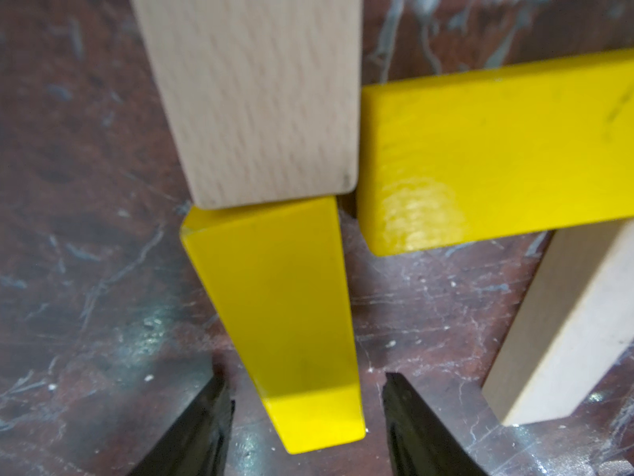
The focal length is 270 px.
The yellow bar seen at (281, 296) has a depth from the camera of 5.8 cm.
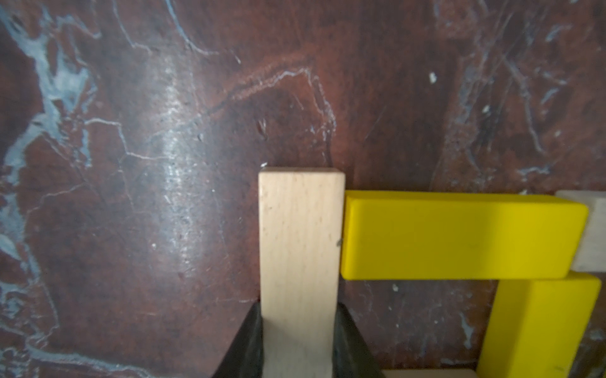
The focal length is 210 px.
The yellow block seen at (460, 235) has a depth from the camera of 7.9 cm.
